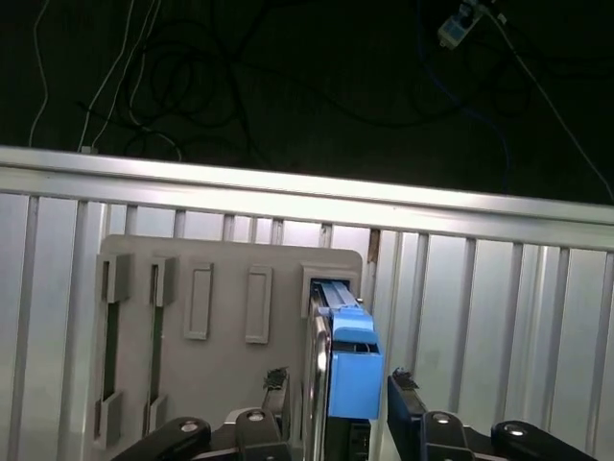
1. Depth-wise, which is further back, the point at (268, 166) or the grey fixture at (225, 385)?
the point at (268, 166)
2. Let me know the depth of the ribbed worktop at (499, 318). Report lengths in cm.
31.3 centimeters
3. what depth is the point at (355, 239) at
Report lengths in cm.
31.0 centimeters
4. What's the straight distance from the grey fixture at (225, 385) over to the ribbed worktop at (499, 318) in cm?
23.0 centimeters
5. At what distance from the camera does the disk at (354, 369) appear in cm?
15.1 centimeters
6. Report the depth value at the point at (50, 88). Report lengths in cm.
113.5 centimeters
